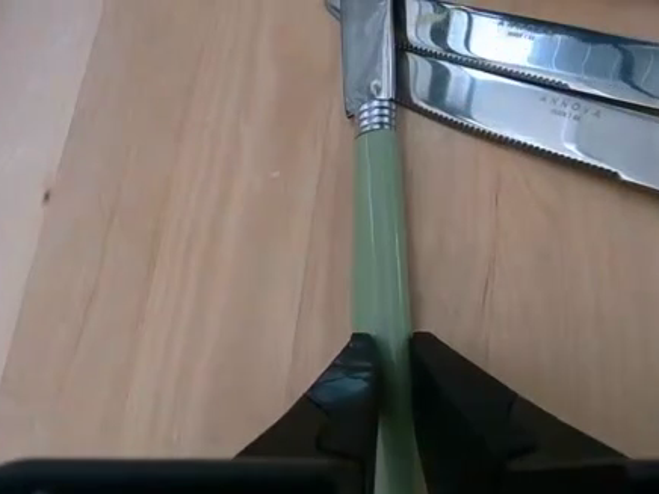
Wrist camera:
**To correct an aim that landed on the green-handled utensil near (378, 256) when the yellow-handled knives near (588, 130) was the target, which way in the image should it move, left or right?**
Right.

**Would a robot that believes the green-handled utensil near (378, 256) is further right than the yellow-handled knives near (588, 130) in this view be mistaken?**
Yes.

